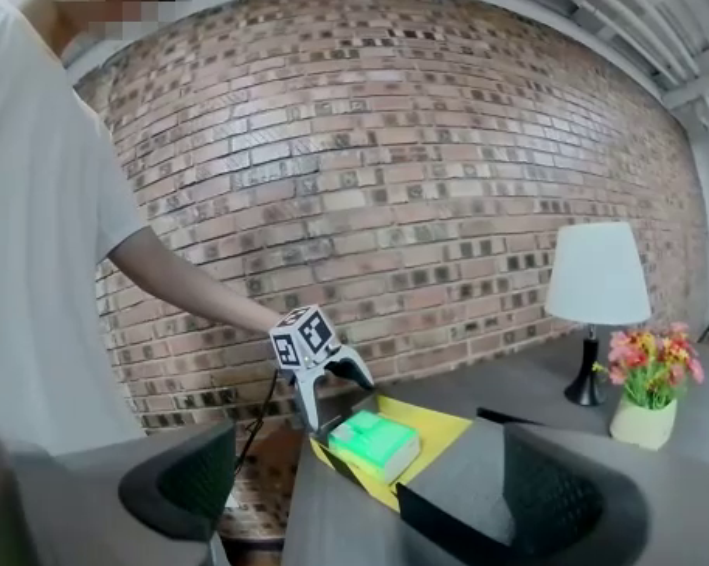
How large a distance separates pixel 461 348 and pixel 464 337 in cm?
3.5

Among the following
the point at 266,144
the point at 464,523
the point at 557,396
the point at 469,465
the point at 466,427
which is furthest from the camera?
the point at 266,144

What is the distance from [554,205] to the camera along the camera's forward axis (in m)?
0.680

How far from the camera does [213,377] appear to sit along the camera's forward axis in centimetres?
59.6

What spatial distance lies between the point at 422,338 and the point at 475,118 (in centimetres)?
74.7

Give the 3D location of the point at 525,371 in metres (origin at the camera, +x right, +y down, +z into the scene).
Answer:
(0.474, 0.233, 0.526)

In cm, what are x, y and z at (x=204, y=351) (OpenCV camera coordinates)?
(-44.0, 18.7, 59.5)

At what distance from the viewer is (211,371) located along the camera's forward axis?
1.955ft

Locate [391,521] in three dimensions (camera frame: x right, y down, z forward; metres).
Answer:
(0.047, 0.310, 0.210)

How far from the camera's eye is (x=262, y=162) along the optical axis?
61.3 centimetres

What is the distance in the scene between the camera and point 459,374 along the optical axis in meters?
0.610

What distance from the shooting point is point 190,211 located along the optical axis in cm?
59.4

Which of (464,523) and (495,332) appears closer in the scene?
(464,523)

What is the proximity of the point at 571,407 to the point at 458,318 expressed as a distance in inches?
14.92

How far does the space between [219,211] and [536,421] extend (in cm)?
90.3

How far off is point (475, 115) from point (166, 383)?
1.326 meters

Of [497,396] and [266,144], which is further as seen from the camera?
[266,144]

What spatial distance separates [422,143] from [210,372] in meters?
0.925

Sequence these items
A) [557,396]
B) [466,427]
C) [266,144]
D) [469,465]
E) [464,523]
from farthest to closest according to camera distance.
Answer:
[266,144], [557,396], [466,427], [469,465], [464,523]

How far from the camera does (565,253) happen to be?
1.142 feet

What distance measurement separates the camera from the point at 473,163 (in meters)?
0.658

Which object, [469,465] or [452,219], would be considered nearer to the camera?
[469,465]

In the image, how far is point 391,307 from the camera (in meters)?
0.638
